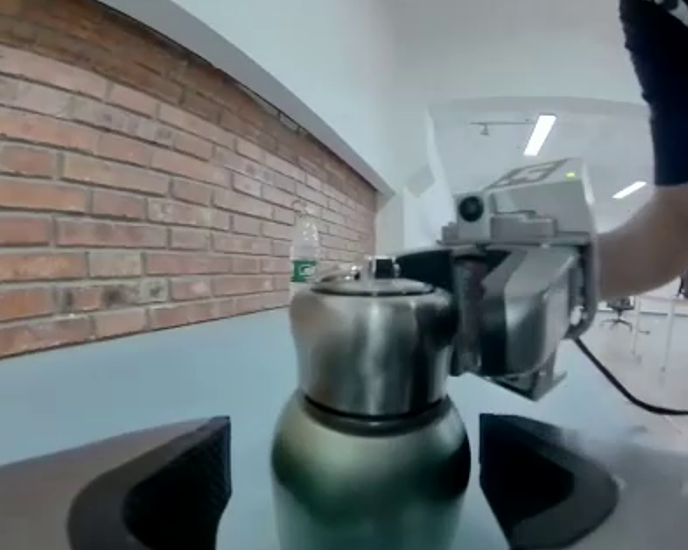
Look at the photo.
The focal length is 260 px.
Question: I'd like the distance from the camera to the spot at 331,91. (Unit: inches) Just the number.
Answer: 34.2

Question: which of the spot at 592,163 and the spot at 401,442 does the camera see from farther away
Answer: spot at 592,163

Question: Looking at this photo, what's the depth of the spot at 287,382 (inches)? Just the number.
Answer: 13.0

Question: Between the spot at 340,498 and the spot at 128,303, which is at greater depth?
Answer: spot at 128,303

Question: Please tell me the depth of the spot at 421,470 as seen from the camera. (Unit: inches) Just the number.
Answer: 2.5

